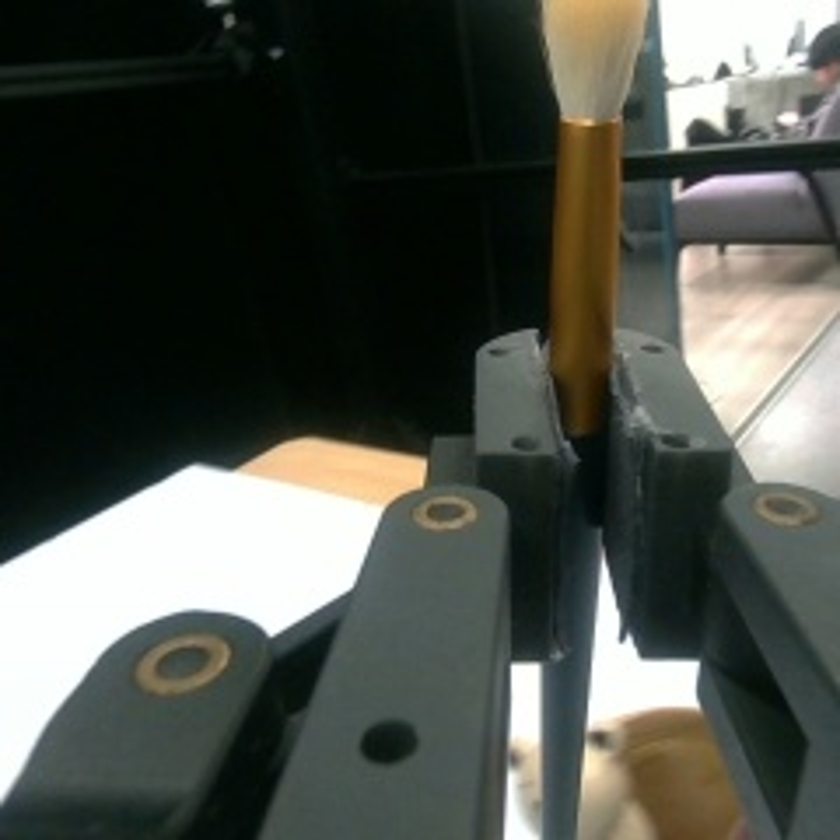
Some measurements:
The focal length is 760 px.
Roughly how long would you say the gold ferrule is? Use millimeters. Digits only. 40
